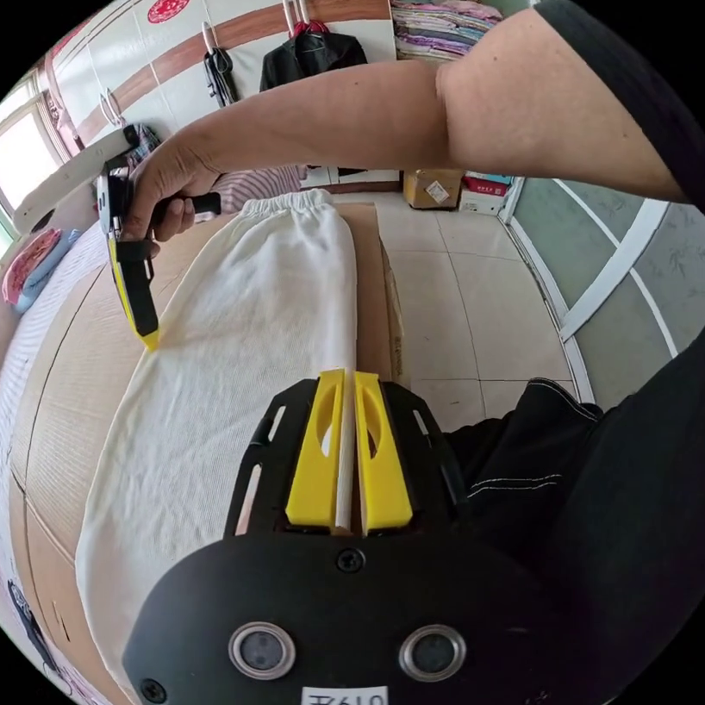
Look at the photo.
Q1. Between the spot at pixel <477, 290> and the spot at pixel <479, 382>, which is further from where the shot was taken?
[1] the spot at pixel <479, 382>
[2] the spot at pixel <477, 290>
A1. 2

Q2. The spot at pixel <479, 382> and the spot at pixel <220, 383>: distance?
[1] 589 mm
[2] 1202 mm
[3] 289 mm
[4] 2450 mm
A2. 2

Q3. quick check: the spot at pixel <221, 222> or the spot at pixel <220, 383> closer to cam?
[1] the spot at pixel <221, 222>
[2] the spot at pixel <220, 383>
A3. 2

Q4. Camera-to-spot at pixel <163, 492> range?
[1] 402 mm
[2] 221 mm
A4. 2

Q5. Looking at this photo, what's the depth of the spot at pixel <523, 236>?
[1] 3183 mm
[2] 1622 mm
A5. 2

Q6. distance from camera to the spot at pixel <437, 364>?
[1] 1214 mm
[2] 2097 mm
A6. 1

